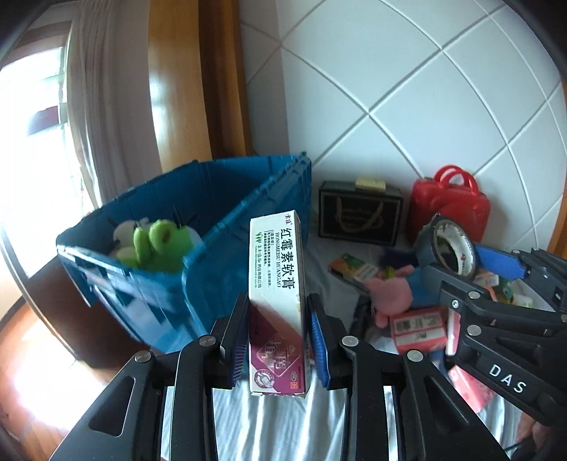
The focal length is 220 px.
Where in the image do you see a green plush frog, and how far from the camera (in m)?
(161, 245), 0.308 m

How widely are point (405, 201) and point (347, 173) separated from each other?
0.25 metres

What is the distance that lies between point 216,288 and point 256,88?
809 millimetres

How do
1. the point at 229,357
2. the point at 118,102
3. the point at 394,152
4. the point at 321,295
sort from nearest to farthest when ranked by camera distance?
the point at 229,357
the point at 321,295
the point at 394,152
the point at 118,102

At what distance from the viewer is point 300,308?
0.338ft

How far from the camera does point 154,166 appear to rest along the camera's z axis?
1.10 m

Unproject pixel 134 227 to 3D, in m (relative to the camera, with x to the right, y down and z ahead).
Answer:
(-0.294, -0.031, 0.375)

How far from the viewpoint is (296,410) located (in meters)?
0.30

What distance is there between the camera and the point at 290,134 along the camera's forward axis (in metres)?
0.75

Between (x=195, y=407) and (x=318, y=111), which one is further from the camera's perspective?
(x=318, y=111)

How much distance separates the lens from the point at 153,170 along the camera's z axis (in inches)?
43.87

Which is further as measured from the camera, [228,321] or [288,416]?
[288,416]

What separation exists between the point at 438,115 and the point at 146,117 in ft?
4.65

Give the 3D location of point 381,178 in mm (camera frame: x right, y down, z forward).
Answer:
(370, -232, 715)

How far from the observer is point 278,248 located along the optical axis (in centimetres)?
11.9

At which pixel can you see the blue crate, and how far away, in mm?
(213, 248), 194 mm

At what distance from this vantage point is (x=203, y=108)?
0.64m

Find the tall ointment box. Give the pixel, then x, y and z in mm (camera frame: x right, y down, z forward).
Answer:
[277, 301], at (-1, 30, 107)

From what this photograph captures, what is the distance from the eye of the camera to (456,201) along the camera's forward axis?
501mm

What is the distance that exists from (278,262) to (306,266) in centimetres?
53.3
